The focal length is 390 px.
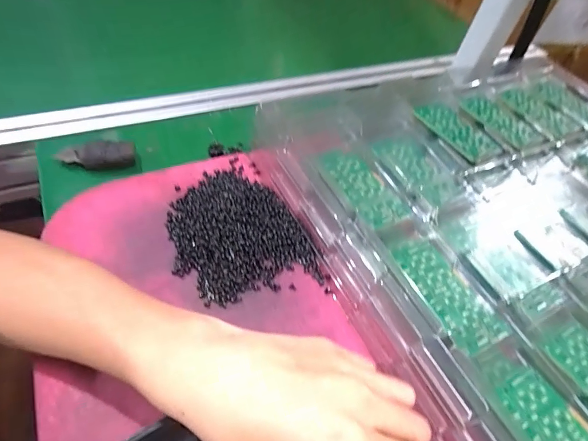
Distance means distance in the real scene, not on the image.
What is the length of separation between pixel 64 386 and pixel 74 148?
228 millimetres

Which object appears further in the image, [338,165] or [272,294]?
[338,165]

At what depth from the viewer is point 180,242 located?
0.33 meters

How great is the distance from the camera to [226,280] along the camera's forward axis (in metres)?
0.31

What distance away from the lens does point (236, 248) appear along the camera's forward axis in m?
0.33

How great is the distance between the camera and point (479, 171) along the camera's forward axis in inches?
14.85

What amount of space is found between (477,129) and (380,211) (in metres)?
0.17

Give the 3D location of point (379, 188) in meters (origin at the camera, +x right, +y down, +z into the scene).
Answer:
(0.079, -0.030, 0.359)

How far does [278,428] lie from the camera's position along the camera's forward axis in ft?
0.58

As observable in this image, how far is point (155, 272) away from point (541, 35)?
1.01 m

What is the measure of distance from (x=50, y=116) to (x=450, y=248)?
1.422 ft

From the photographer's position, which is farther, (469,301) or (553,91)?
(553,91)

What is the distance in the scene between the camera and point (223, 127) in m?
0.44

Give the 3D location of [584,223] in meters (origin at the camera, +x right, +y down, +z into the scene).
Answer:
(0.277, 0.002, 0.369)

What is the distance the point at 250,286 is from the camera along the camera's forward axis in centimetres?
31.8

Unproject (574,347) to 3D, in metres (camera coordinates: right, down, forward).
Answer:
(0.211, 0.096, 0.291)

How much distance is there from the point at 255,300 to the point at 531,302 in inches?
8.69

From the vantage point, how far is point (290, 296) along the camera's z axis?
0.32m

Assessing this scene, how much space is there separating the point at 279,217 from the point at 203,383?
0.19 metres

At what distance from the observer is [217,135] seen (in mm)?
432

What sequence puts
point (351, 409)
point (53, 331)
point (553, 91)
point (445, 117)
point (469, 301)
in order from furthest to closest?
1. point (553, 91)
2. point (445, 117)
3. point (469, 301)
4. point (53, 331)
5. point (351, 409)

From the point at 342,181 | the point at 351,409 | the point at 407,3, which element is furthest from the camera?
the point at 407,3

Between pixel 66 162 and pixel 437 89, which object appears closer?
pixel 66 162
